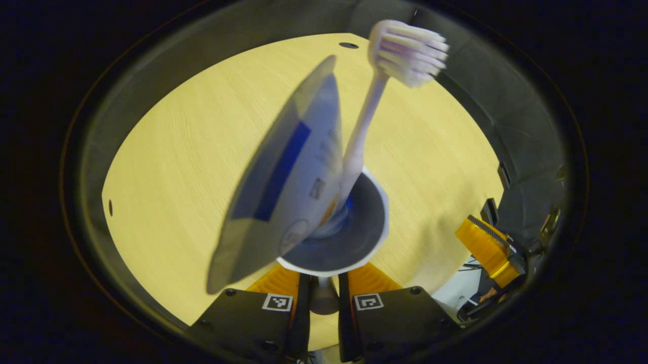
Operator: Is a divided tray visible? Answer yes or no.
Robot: No
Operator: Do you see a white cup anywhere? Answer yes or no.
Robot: Yes
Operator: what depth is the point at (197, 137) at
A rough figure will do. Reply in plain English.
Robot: The camera is 22 cm from the point at (197, 137).
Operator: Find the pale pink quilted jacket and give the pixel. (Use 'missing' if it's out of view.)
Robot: missing
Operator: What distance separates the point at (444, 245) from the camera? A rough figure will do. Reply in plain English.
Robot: 24 cm, roughly.
